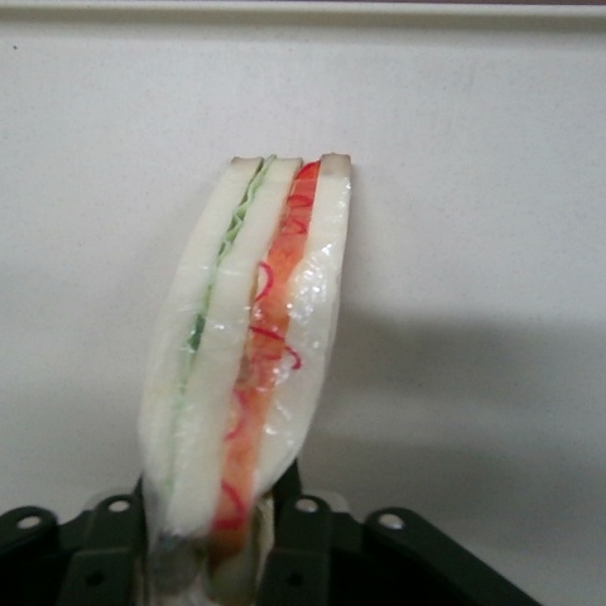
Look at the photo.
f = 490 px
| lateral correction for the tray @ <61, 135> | left by 71mm |
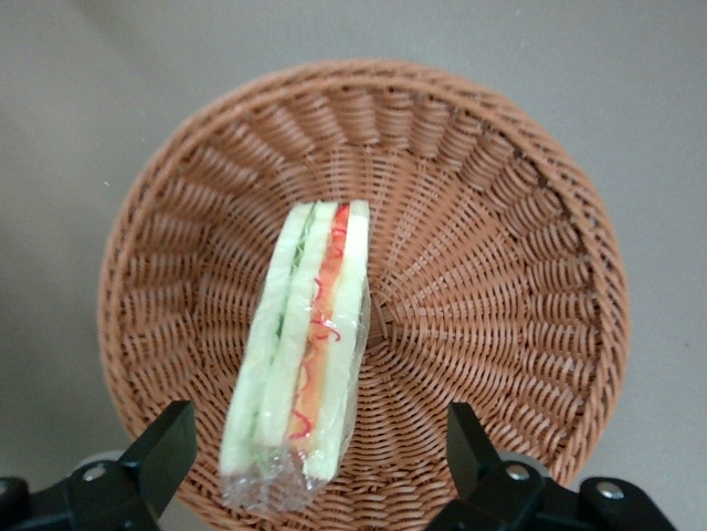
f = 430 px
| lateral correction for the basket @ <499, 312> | right by 103mm |
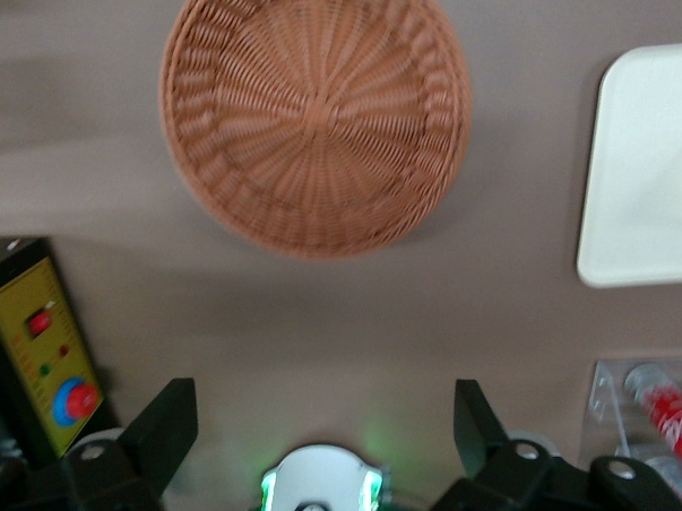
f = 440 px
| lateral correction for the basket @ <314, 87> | left by 33mm |
